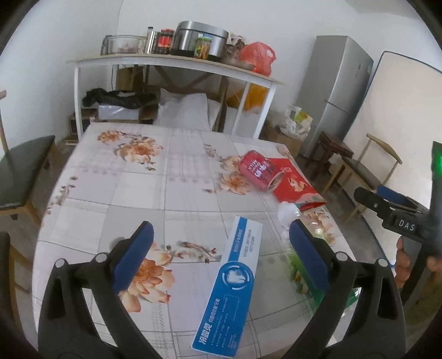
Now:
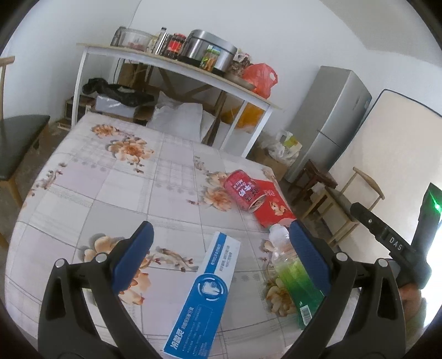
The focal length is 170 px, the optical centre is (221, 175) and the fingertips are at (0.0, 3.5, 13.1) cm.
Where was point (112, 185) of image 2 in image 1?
[125, 188]
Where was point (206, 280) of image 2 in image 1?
[230, 269]
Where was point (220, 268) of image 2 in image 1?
[244, 254]
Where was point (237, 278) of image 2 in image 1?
[263, 262]
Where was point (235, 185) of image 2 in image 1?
[250, 166]
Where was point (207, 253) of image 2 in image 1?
[228, 241]
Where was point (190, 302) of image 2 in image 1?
[216, 294]
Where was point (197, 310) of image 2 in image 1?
[224, 301]
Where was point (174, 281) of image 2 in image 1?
[198, 274]
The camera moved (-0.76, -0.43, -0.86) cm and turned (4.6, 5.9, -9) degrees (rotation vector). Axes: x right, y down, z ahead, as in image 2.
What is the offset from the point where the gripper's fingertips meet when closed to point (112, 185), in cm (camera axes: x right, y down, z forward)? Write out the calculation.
Same point in image 1: (125, 188)
Lens distortion: too large to triangulate
Depth ≈ 26.9 cm
Right of the camera ≈ -20.4 cm
Down from the camera ≈ 1.9 cm
From the fingertips = (right, down, depth) − fingertips = (-20.4, 1.9, 26.9) − (0.0, 3.5, 13.1) = (-20.4, -1.6, 13.8) cm
Between the fingers? no
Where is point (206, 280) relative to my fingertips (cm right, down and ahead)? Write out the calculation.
Same point in image 1: (230, 269)
Lens distortion: too large to triangulate
Depth ≈ 17.8 cm
Right of the camera ≈ -1.9 cm
Down from the camera ≈ 12.8 cm
From the fingertips = (right, down, depth) − fingertips = (-1.9, 12.8, 17.8) − (0.0, 3.5, 13.1) = (-1.9, 9.3, 4.7) cm
Between the fingers? no
